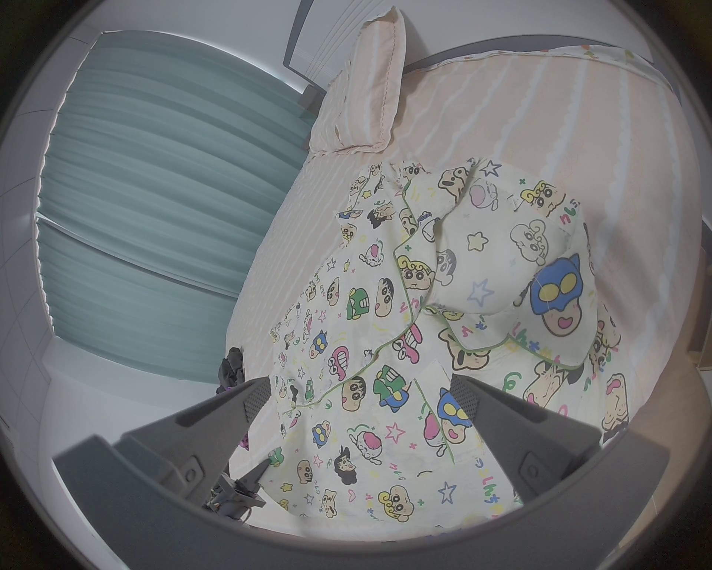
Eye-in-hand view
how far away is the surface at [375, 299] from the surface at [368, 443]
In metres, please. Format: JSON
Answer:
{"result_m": 0.188}
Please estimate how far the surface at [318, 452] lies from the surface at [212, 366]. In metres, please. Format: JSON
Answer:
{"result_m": 2.547}
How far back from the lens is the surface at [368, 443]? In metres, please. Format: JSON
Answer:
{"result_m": 0.196}
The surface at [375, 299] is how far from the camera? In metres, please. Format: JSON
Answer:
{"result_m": 0.259}
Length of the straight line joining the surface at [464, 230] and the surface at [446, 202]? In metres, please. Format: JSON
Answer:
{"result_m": 0.042}
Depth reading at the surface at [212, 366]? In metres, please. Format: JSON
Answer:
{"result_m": 1.955}
